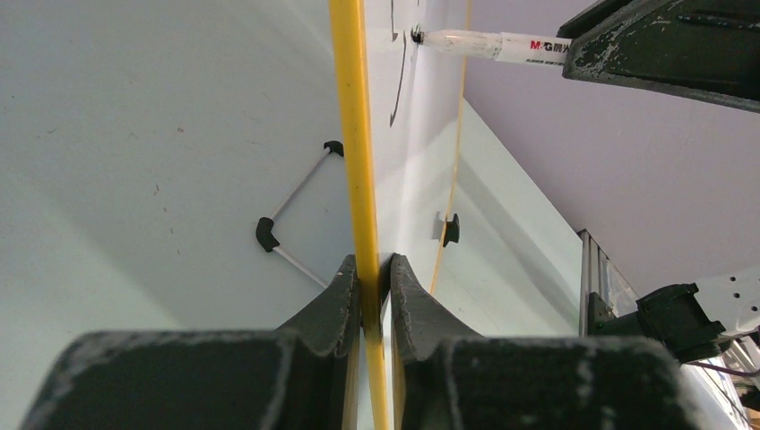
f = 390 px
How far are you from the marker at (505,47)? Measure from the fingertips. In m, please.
Something like 0.093 m.
